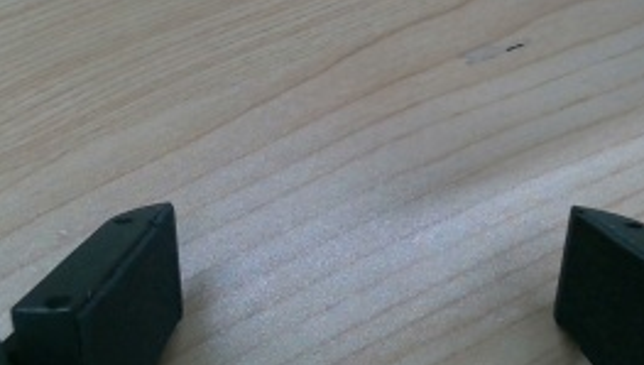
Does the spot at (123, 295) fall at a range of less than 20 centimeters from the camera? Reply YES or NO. YES
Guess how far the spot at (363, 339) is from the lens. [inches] 3.9 inches
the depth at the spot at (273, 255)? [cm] 10.9 centimeters
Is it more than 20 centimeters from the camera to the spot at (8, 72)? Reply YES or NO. NO
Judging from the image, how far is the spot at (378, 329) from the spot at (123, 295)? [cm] 5.1 centimeters
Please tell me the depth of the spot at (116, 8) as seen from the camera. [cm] 14.6 centimeters
